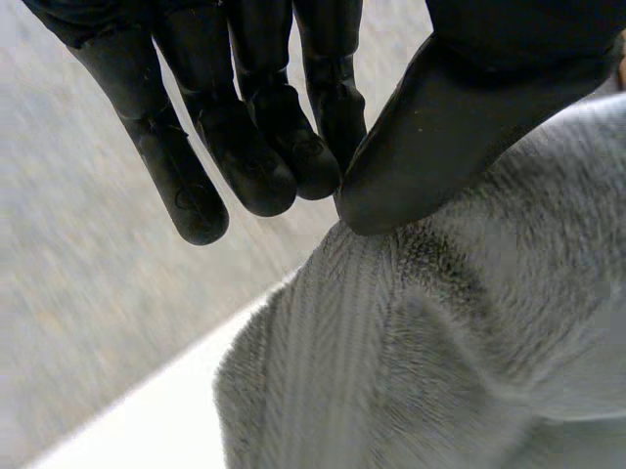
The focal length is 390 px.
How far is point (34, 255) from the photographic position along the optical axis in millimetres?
503

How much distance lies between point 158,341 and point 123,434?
14.2 cm

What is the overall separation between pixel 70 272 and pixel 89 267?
23mm

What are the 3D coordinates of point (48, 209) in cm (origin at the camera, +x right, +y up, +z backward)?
(-35.4, 3.8, -50.8)

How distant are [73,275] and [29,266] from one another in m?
0.052

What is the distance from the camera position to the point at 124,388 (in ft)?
1.840

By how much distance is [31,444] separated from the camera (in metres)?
0.511

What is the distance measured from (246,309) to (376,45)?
556mm

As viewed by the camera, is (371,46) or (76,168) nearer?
(76,168)

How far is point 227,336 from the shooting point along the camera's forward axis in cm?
58.0

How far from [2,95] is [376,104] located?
0.586m

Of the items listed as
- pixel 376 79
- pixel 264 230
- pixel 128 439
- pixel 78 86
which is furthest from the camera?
pixel 376 79

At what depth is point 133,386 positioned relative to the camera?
56.6cm

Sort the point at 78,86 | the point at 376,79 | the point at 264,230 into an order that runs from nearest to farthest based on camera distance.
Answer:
the point at 78,86 → the point at 264,230 → the point at 376,79

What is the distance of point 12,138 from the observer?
0.487 metres

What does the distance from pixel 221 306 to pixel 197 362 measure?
102mm

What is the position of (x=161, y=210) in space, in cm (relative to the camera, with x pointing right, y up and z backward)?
(-22.8, 4.1, -57.5)

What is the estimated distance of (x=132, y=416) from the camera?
0.495 m

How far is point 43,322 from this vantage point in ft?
1.676

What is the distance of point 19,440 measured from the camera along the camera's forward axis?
50.5cm

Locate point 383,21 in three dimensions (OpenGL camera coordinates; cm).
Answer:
(13.7, 42.7, -74.9)

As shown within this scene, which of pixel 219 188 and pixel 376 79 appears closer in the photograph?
pixel 219 188

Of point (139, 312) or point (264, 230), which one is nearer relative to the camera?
point (139, 312)
